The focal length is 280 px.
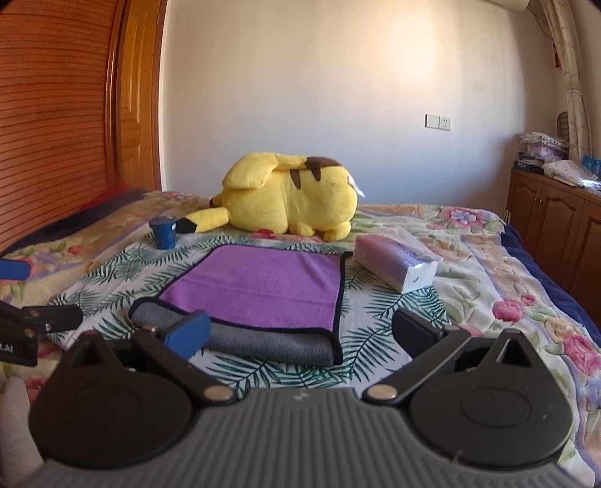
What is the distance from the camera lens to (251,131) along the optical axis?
1697 millimetres

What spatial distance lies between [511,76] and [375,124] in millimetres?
1077

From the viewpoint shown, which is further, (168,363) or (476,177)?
(476,177)

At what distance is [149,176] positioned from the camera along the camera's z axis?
1.768m

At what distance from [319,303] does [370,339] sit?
10.5cm

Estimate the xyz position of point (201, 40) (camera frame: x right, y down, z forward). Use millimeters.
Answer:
(-715, -1464, 1475)

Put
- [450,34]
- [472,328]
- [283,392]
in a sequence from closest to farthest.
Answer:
[283,392] → [472,328] → [450,34]

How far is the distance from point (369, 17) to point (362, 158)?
97.7cm

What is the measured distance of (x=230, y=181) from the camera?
0.711 metres

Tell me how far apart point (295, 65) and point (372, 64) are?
1.560 ft

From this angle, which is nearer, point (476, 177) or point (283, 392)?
point (283, 392)

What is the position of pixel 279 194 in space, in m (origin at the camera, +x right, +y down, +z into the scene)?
(-0.062, -0.140, 0.740)

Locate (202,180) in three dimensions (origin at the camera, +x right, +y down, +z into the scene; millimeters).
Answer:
(-724, -479, 1894)

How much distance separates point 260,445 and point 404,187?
1.790 meters

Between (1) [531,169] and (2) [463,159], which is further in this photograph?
(2) [463,159]

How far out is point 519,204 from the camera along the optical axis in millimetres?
1346

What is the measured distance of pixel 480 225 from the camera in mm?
841

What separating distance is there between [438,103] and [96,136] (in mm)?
1794

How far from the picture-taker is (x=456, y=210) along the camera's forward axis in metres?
0.941

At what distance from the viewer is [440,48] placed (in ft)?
4.130

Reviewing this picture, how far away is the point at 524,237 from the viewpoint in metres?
1.278

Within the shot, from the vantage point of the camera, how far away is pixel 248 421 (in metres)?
0.047

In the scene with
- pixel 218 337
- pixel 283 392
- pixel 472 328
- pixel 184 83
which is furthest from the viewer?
pixel 184 83
